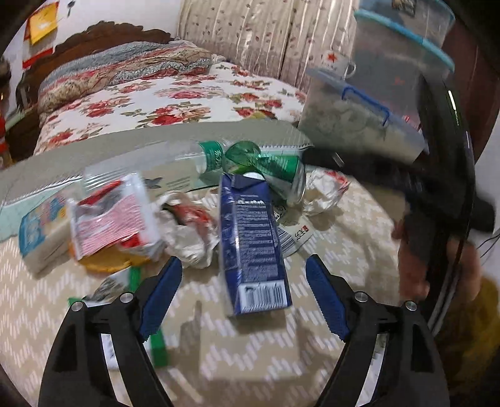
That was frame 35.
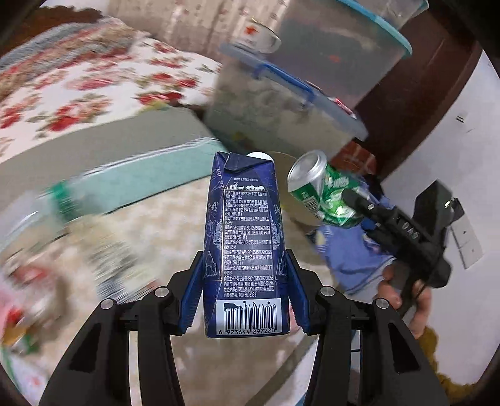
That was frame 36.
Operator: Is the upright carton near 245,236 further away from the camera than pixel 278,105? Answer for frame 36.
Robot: no
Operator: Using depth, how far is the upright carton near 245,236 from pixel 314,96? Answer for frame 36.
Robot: 394 mm
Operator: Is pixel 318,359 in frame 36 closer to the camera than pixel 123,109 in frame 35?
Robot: yes
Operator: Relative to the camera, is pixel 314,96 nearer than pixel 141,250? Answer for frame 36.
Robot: no
